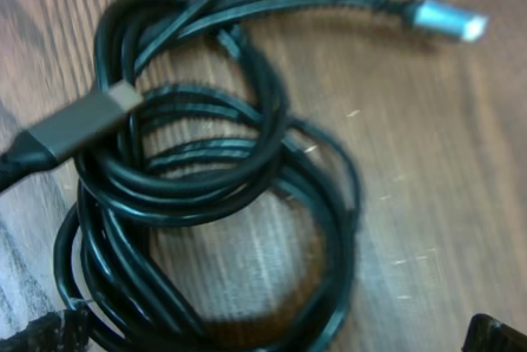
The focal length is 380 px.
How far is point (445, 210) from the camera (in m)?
0.152
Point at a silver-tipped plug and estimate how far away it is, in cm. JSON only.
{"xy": [432, 15], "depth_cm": 14.5}
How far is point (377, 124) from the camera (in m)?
0.151
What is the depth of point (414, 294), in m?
0.144
